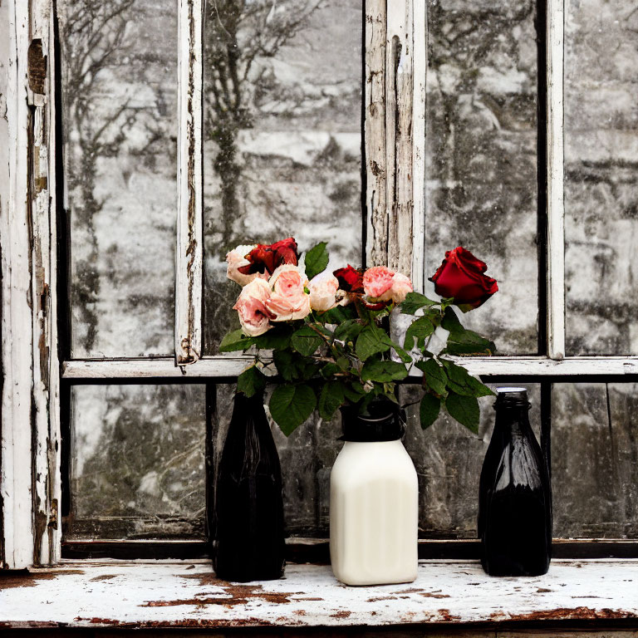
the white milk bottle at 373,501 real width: 10.0 centimetres
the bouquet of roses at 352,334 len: 28.7 centimetres
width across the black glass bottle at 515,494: 8.4 centimetres
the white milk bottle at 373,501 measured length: 20.4 centimetres
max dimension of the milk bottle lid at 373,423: 7.3 centimetres
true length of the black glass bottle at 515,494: 21.9 centimetres
